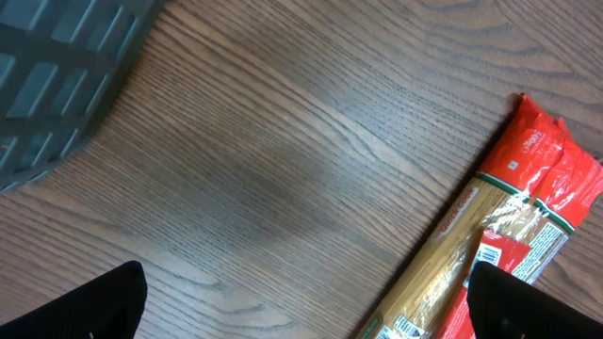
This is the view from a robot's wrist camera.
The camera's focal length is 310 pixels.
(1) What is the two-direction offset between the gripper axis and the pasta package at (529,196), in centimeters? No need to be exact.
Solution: Move 16 cm right and 4 cm down.
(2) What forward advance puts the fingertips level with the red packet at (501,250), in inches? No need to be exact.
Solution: Around 4 in to go.
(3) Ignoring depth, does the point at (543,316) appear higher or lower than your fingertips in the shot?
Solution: The point at (543,316) is lower in the shot.
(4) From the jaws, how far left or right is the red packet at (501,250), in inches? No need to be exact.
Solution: My estimate is 5 in right.
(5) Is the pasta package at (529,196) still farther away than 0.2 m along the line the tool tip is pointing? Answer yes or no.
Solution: no
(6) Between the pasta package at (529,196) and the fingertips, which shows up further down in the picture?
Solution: The fingertips are further down in the picture.
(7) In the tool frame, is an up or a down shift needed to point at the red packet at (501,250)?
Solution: Go down.
